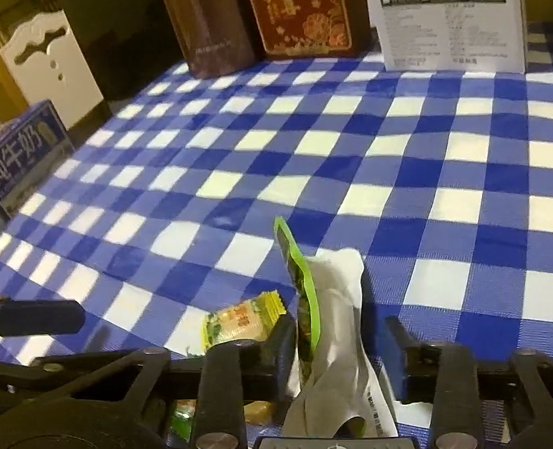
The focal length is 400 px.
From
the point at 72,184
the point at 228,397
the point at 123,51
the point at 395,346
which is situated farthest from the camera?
the point at 123,51

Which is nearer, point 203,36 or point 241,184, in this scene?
point 241,184

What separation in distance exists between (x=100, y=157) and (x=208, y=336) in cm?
28.5

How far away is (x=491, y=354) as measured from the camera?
0.467ft

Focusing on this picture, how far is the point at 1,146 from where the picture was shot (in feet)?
2.186

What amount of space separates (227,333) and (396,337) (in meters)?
0.098

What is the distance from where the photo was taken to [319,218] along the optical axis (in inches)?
9.32

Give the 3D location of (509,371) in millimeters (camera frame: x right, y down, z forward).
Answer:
(50, 32, 74)

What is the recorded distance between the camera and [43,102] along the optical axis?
73.7 cm

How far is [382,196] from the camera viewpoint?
0.232 metres

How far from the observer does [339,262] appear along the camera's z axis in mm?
207

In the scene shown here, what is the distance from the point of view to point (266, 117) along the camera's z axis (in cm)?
34.9

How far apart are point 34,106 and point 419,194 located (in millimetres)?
829

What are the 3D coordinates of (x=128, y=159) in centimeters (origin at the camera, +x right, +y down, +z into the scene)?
(-14.3, -6.2, 37.3)

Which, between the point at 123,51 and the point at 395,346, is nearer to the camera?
the point at 395,346

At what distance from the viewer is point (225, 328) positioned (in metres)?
0.185

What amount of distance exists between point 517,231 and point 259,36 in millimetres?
378

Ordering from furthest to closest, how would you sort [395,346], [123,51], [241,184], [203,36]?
[123,51] → [203,36] → [241,184] → [395,346]

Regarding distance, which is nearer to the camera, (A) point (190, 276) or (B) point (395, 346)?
(B) point (395, 346)

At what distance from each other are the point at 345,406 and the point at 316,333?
0.087 feet

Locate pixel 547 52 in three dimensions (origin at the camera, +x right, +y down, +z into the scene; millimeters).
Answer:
(250, -167, 301)

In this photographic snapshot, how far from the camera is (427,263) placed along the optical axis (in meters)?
0.188

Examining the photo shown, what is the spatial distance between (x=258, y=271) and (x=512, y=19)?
0.276m
